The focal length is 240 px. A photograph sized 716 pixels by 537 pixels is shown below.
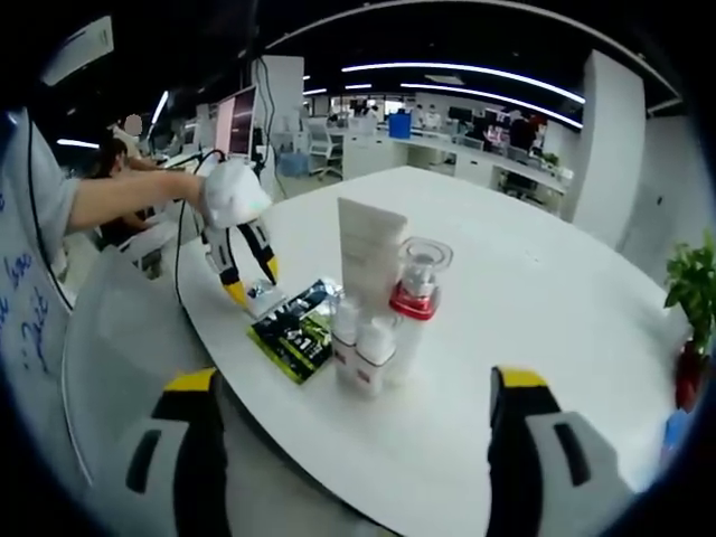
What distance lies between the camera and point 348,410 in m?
0.215

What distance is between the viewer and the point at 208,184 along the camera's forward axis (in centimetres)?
21.0

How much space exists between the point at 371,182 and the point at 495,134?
12.258 ft

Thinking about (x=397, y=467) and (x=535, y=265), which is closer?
(x=397, y=467)

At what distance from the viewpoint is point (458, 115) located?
3.982 meters

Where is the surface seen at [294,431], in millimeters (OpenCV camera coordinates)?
(-63, 167, 191)

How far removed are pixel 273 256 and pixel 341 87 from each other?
6.049 metres

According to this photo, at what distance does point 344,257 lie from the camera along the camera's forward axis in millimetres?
203

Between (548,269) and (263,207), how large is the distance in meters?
0.610

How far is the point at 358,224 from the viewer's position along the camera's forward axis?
7.05 inches

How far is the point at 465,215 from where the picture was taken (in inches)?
25.49

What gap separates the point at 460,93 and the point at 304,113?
3.472 m

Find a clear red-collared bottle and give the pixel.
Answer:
[416, 291]

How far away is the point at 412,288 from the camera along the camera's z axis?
6.76 inches

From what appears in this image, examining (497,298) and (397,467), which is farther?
(497,298)

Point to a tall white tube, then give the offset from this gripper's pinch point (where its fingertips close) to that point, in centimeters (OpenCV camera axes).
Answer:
(369,252), offset (-0.1, -6.7, 5.5)

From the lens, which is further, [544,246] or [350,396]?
[544,246]

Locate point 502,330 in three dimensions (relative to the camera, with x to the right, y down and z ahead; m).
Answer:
(0.221, 0.097, 0.298)

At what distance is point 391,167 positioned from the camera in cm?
264.6
